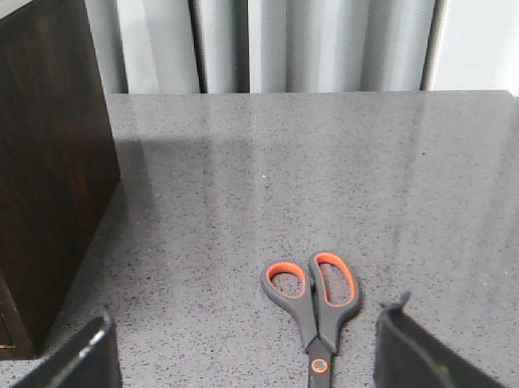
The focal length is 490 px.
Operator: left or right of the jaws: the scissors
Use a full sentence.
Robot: Relative to my fingers, the scissors are on my right.
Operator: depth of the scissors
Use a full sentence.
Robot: The photo places the scissors at a depth of 36.1 centimetres.
